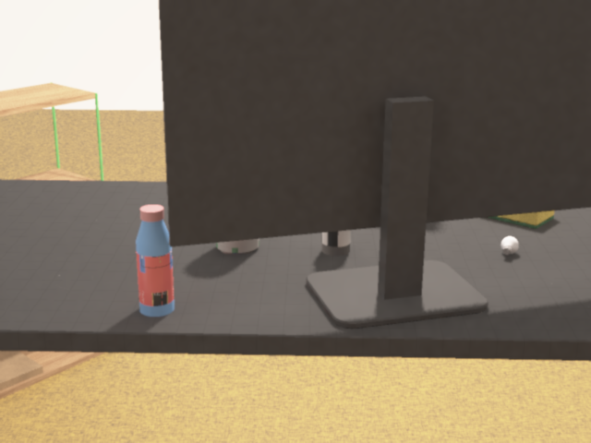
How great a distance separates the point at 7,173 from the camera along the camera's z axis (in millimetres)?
4481

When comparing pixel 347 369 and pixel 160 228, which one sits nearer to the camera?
pixel 160 228

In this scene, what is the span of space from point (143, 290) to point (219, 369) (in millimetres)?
1509

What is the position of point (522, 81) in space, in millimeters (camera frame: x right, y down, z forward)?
(300, -185, 1170)

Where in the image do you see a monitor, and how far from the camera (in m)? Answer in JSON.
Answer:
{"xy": [373, 130], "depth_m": 1.135}

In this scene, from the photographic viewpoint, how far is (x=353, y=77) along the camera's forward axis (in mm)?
1103

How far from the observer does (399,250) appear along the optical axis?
117.4 cm

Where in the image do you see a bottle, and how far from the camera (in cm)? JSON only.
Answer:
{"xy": [154, 263], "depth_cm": 113.6}

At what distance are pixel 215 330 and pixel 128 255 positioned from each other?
0.973ft

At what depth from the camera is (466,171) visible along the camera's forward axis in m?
1.192

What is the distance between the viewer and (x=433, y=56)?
3.685ft

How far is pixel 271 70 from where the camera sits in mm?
1071

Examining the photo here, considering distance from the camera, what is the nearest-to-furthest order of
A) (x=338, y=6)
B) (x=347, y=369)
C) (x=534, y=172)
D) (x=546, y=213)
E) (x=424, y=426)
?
1. (x=338, y=6)
2. (x=534, y=172)
3. (x=546, y=213)
4. (x=424, y=426)
5. (x=347, y=369)

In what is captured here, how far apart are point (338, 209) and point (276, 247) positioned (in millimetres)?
259

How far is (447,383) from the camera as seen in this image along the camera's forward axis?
2.555m

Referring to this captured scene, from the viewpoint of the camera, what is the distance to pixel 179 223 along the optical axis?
110.4 cm

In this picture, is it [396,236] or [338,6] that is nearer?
[338,6]

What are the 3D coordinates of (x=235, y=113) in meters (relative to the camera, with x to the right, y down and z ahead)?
(-0.074, -0.132, 1.076)

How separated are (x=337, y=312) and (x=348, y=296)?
0.170ft
